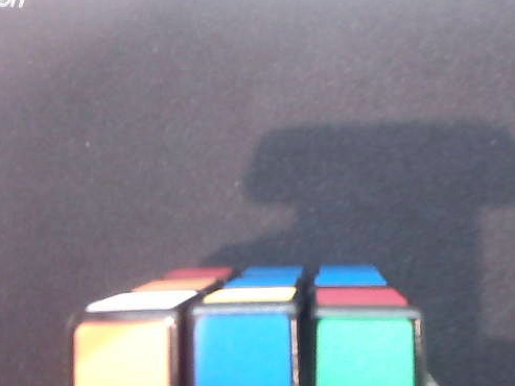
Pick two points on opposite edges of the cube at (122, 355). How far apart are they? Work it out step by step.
Physical size: about 1.8 cm
Endpoints: (71, 355), (179, 355)
Apparent size = 179 - 71 = 108 px
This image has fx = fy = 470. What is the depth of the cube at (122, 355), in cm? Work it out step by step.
Depth = focal length * physical size / apparent size = 470 * 1.8 / 108 = 7.8 cm
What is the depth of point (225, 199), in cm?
15.3
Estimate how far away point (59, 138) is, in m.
0.172
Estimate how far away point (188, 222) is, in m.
0.154
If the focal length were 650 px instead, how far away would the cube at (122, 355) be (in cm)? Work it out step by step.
Depth = focal length * physical size / apparent size = 650 * 1.8 / 108 = 10.8 cm
